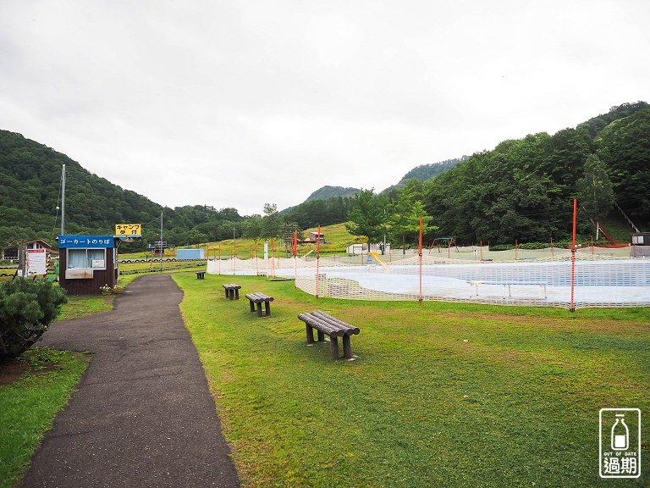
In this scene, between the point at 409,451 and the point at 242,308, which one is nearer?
the point at 409,451

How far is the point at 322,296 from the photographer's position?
14.9 m

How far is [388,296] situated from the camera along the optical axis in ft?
44.2

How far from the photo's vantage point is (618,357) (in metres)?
5.77

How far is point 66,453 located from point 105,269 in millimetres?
18393

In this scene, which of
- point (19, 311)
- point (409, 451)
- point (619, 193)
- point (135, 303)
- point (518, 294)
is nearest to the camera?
point (409, 451)

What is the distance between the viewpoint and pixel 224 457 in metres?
3.54

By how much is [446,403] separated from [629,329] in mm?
5661

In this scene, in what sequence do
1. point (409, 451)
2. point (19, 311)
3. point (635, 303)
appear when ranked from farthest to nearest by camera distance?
point (635, 303) > point (19, 311) > point (409, 451)

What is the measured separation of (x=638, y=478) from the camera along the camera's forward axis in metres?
2.98

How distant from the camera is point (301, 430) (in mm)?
3963

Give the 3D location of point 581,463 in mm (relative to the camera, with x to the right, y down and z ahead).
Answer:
(2151, 1846, 3162)

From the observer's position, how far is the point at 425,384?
5.12 m

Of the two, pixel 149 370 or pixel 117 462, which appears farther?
pixel 149 370

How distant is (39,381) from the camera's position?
5758 mm

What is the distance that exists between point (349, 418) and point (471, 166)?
78445 millimetres

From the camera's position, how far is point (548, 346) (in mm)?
6590

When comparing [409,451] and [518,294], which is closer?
[409,451]

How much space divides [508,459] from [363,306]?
8971 mm

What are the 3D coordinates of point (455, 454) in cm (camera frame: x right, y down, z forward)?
(118, 189, 338)

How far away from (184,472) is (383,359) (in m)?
3.74

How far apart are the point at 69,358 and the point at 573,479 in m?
7.92

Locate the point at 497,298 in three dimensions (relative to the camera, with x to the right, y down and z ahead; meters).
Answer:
(5.37, 1.70, 11.73)
